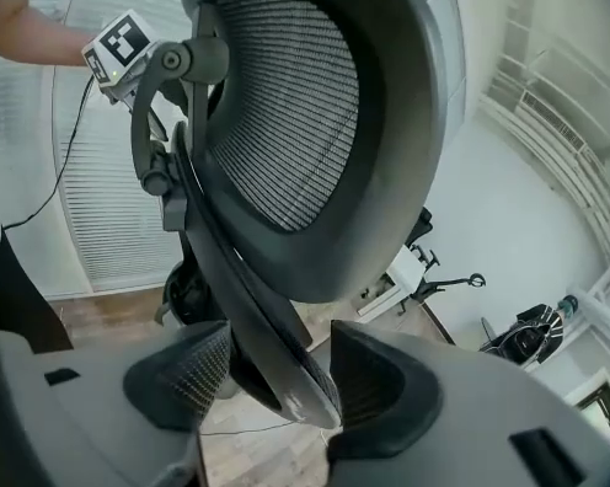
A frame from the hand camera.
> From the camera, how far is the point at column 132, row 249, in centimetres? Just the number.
78.4
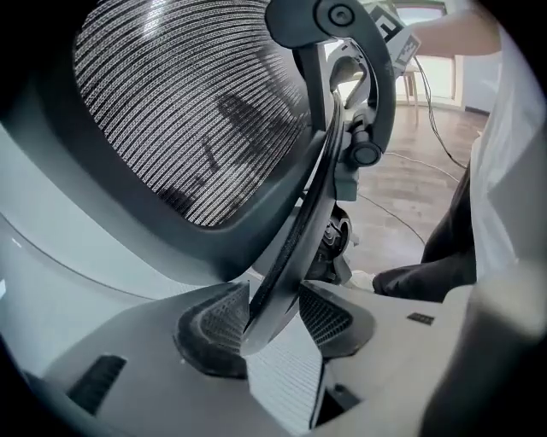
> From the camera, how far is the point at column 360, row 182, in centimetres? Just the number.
115.3
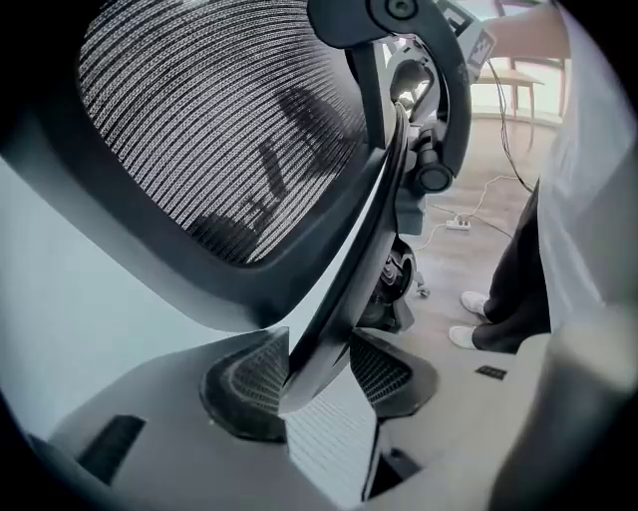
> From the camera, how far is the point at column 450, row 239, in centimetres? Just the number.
89.6
